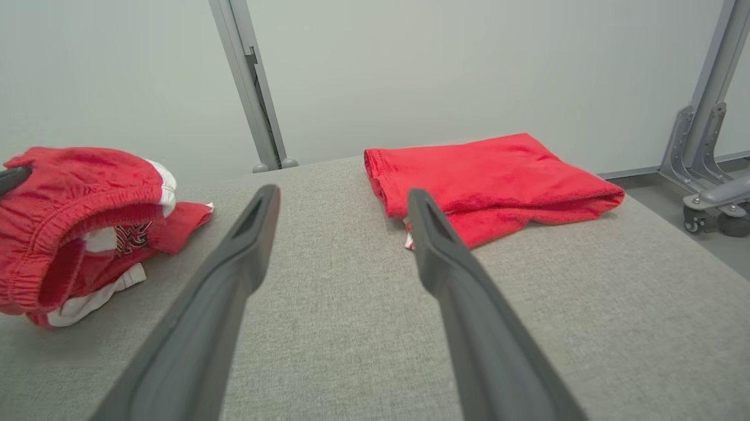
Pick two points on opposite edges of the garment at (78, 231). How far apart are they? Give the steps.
Physical size ≈ 12.6 cm
Endpoints: (27, 151), (113, 285)
Size in the image = √((113 − 27)² + (285 − 151)²) = 159 px
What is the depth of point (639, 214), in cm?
28.8
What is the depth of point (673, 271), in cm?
22.9
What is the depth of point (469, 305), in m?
0.068
